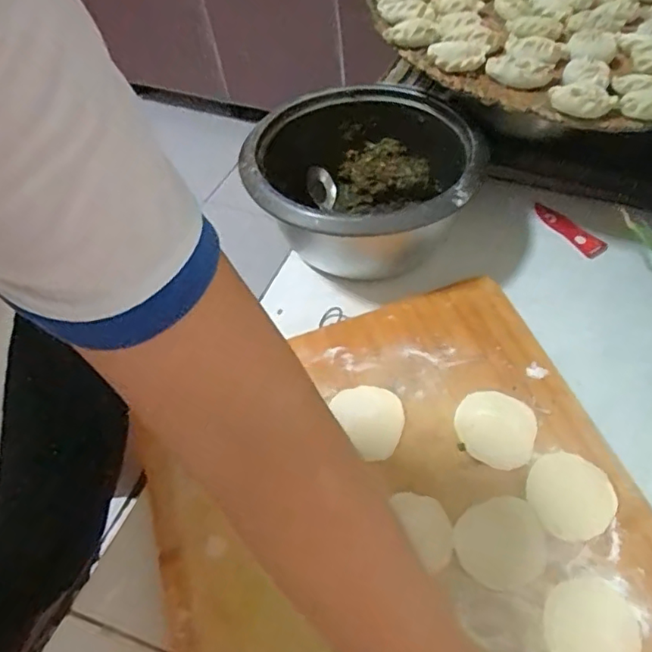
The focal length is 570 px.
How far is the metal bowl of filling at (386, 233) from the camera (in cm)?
65.7
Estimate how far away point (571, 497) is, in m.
0.456
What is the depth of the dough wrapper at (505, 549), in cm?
44.0
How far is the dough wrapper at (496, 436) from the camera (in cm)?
49.7
